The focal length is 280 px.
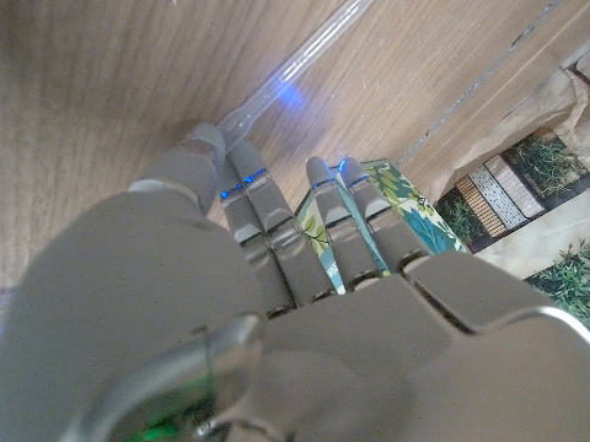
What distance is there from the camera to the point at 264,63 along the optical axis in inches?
5.23

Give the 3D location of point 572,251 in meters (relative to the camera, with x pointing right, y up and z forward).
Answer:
(0.456, -0.046, 0.416)

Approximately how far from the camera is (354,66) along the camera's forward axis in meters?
0.17

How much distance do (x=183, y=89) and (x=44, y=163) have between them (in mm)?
60

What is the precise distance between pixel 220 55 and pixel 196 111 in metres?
0.03

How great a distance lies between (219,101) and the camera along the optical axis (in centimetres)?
13.5

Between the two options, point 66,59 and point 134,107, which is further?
point 134,107

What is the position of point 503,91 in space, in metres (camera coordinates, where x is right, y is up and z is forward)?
(0.289, 0.165, 0.362)

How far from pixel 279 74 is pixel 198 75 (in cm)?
4.1

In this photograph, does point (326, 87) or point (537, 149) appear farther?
point (537, 149)

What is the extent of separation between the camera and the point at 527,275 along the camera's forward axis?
0.45 meters

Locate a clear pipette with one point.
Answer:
(291, 68)

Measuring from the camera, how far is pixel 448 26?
0.18 meters

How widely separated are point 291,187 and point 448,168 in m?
0.44

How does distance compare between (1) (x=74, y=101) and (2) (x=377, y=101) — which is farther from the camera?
(2) (x=377, y=101)

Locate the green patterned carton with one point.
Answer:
[402, 204]

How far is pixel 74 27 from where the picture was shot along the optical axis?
9.0 centimetres

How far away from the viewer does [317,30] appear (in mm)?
133

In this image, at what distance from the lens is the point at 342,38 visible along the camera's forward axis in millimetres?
145
